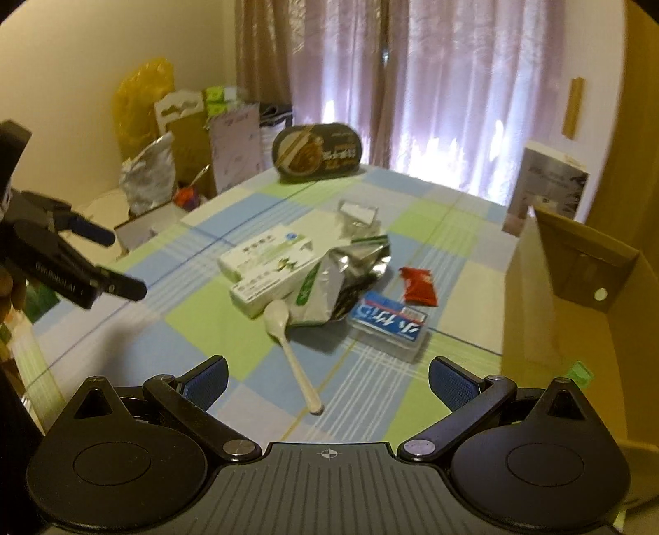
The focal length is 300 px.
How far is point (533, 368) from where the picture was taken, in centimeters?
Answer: Looks like 20.7cm.
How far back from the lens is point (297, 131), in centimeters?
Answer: Roughly 60.1cm from the viewpoint.
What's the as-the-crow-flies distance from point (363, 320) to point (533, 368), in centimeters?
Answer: ~17.8cm
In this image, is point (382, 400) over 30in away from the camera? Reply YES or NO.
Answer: NO
